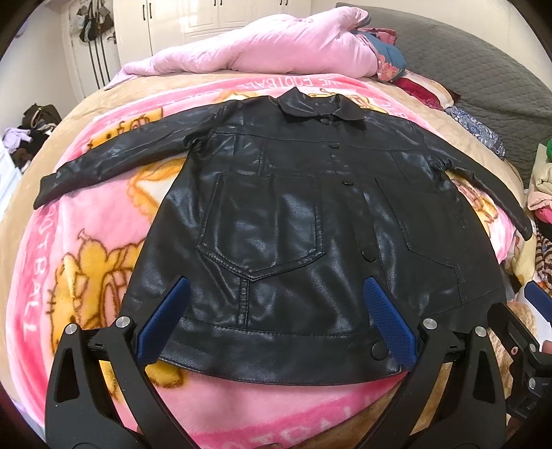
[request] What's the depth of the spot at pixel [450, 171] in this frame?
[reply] Estimated at 337 mm.
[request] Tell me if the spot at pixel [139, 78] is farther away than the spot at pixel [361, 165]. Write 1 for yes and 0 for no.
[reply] 1
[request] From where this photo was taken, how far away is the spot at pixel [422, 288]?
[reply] Its depth is about 171 mm.
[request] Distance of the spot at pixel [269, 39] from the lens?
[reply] The depth is 607 mm.
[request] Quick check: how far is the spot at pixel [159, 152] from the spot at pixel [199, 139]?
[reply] It comes to 71 mm.
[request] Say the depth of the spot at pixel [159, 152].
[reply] That's 299 mm.
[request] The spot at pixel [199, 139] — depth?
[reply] I'd say 316 mm.
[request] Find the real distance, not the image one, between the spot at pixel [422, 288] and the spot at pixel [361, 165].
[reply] Approximately 210 mm.
